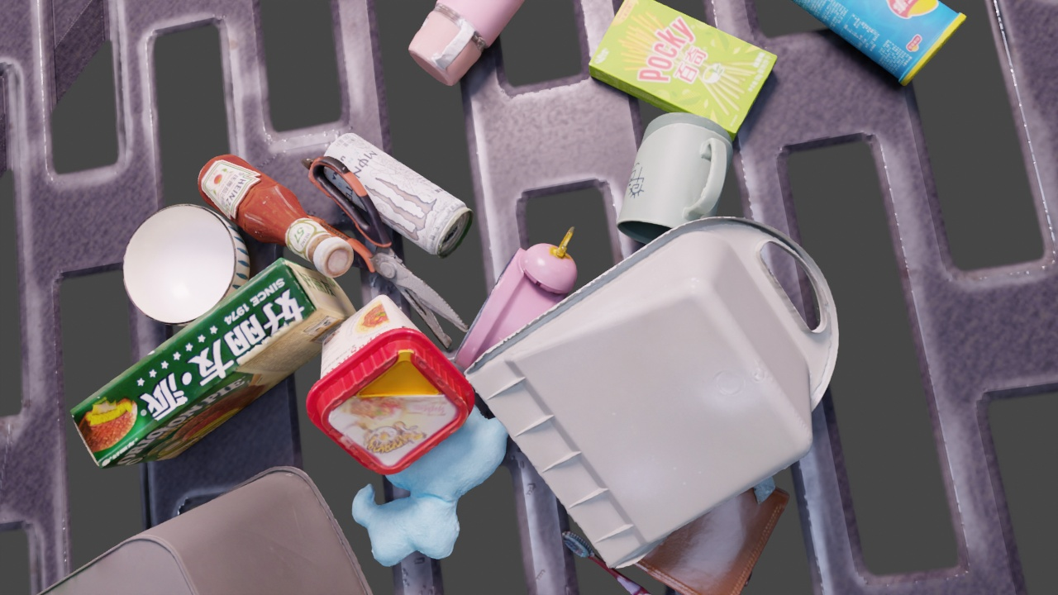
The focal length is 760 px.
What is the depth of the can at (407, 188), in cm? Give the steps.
Edge pixels: (327, 148), (463, 239)
Actual span ≈ 15.6 cm
Span in pixels = √((463 - 327)² + (239 - 148)²) = 164 px
Depth = focal length · actual span / span in pixels = 760 · 15.6 / 164 = 72.3 cm
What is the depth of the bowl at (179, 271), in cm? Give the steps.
Edge pixels: (122, 264), (250, 264)
Actual span ≈ 12.5 cm
Span in pixels = 250 - 122 = 128 px
Depth = focal length · actual span / span in pixels = 760 · 12.5 / 128 = 74.2 cm
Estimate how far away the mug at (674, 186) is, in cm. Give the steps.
Edge pixels: (685, 113), (647, 243)
Actual span ≈ 12.0 cm
Span in pixels = √((685 - 647)² + (243 - 113)²) = 135 px
Depth = focal length · actual span / span in pixels = 760 · 12.0 / 135 = 67.6 cm
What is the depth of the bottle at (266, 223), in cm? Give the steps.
Edge pixels: (205, 164), (347, 271)
Actual span ≈ 16.6 cm
Span in pixels = √((347 - 205)² + (271 - 164)²) = 178 px
Depth = focal length · actual span / span in pixels = 760 · 16.6 / 178 = 70.9 cm
